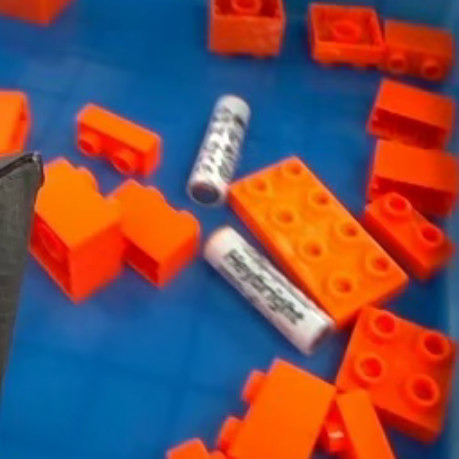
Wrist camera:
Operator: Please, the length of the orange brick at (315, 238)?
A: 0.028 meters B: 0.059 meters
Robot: B: 0.059 meters
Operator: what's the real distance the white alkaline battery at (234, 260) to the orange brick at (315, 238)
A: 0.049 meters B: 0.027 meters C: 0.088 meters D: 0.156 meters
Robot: B: 0.027 meters
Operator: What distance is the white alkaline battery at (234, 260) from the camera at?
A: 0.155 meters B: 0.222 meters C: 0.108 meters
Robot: B: 0.222 meters
